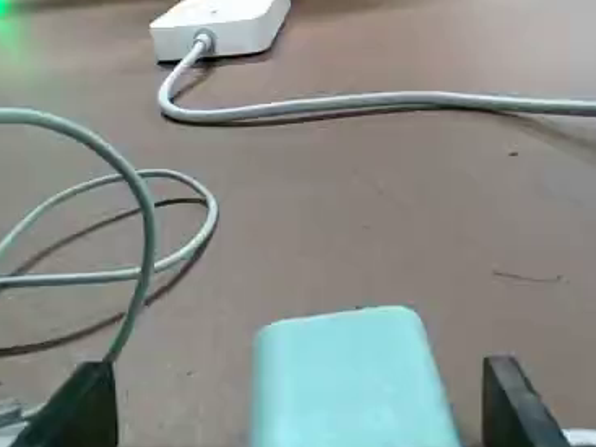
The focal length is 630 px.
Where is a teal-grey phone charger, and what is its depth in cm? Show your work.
Location: (353, 426)
Endpoints: (252, 421), (452, 418)
Apparent span = sqrt((452 - 252)^2 + (421 - 418)^2) = 200 px
Real span: about 3.9 cm
Depth = focal length * real span / apparent span = 630 * 3.9 / 200 = 12.3 cm
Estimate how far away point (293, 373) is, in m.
0.13
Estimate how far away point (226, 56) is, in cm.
46.7
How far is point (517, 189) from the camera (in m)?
0.24
